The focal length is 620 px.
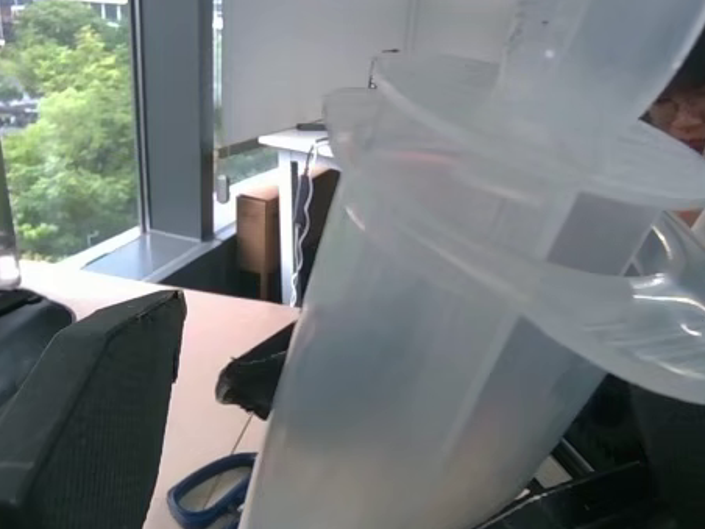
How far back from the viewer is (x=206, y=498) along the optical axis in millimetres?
371

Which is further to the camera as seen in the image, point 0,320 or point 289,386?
point 0,320

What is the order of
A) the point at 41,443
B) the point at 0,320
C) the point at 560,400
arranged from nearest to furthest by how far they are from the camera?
1. the point at 41,443
2. the point at 560,400
3. the point at 0,320

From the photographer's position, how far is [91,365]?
0.069m

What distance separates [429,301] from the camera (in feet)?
0.248

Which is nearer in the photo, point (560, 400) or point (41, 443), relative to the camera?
point (41, 443)

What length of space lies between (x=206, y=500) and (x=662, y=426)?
339 millimetres

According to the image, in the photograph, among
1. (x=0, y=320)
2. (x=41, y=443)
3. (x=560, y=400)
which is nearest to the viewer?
(x=41, y=443)

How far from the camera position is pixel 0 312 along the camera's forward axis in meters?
0.492

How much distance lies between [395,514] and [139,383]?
39 mm

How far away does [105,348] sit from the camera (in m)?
0.072

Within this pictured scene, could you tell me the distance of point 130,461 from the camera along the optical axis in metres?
0.075

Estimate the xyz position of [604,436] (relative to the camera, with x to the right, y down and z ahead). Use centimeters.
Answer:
(4.2, 2.9, 10.4)

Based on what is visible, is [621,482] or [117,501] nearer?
[117,501]

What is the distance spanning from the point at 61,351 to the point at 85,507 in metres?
0.019

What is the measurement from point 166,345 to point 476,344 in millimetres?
46

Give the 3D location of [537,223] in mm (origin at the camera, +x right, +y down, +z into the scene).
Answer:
(21, -4, 71)

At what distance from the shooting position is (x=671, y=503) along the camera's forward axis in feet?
0.258

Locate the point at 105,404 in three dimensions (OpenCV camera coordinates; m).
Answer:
(-0.028, 0.016, 0.069)

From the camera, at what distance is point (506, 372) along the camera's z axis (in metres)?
0.076

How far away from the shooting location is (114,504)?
7.0cm

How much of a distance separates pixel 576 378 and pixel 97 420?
0.058m

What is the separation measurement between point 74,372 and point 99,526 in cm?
1.7
